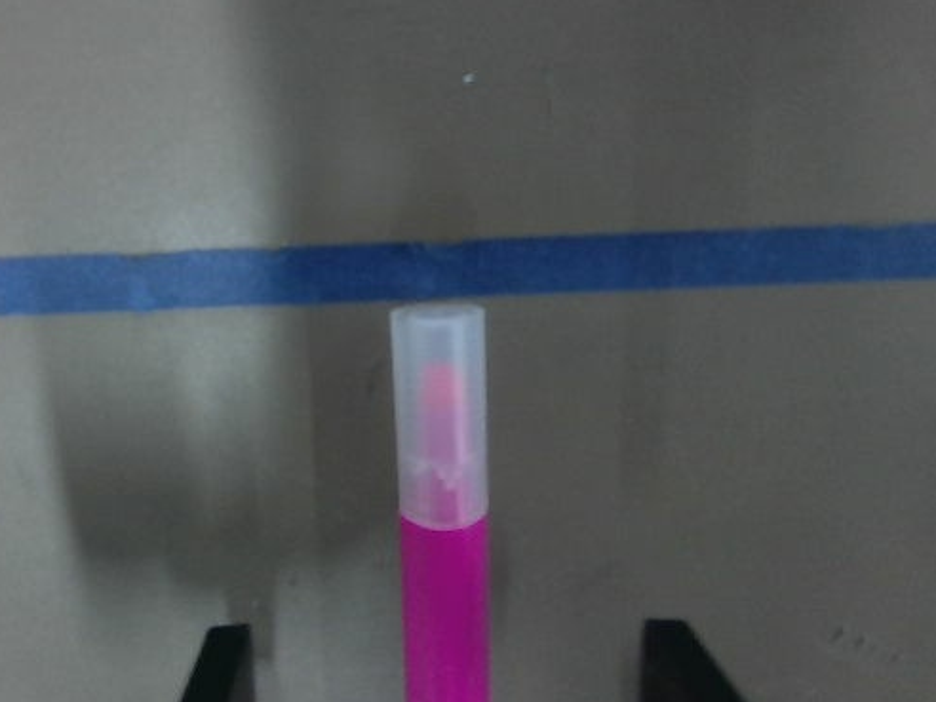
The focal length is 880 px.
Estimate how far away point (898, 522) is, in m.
0.167
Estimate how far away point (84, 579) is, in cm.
16.1
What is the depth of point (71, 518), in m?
0.158
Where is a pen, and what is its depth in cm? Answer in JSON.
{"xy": [436, 337], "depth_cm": 14.4}
